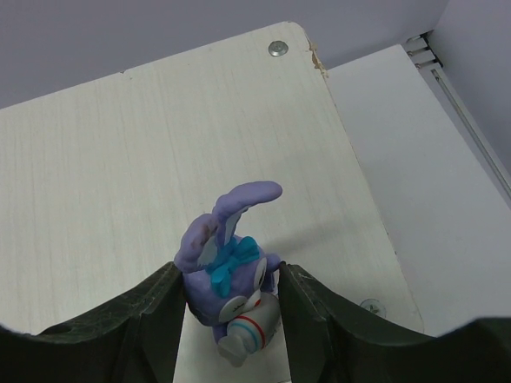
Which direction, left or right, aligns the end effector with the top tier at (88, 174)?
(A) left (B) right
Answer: A
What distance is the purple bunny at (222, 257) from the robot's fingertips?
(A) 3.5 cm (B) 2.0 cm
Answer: A
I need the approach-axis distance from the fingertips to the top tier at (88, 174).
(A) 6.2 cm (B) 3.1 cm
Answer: A
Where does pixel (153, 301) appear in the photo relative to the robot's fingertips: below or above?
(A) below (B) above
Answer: A
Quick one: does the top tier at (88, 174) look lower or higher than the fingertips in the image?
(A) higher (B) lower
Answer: A
